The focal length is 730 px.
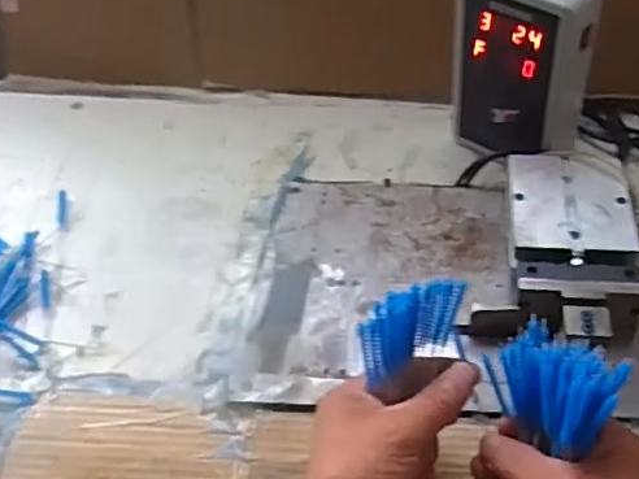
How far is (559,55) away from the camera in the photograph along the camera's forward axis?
56.5 centimetres

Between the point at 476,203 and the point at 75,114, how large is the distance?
0.441 metres

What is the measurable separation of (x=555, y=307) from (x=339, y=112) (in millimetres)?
350

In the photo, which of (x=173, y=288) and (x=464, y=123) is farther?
(x=464, y=123)

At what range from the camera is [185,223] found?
67.4cm

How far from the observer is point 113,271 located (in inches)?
25.21

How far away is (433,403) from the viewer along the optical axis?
41.2 centimetres

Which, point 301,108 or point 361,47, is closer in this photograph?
point 301,108

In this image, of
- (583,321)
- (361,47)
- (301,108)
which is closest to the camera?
(583,321)

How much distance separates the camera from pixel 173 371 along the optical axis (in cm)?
55.4

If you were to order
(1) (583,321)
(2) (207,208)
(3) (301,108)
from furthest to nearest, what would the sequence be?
(3) (301,108), (2) (207,208), (1) (583,321)

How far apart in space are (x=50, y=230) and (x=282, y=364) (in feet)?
0.880

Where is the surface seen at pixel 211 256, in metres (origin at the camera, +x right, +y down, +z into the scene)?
(-0.089, 0.014, 0.636)

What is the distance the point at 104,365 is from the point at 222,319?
8.9 centimetres

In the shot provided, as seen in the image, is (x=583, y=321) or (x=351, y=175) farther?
(x=351, y=175)

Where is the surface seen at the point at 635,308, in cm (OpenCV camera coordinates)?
(23.3, 5.1, 51.1)

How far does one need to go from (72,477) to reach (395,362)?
22.8cm

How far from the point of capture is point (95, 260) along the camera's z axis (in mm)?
651

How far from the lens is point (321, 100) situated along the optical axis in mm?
785

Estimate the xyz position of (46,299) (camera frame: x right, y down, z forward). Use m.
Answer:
(-0.213, 0.047, 0.620)

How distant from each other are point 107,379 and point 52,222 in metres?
0.191

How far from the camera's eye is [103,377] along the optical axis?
22.04 inches

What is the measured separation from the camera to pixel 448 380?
0.424 metres
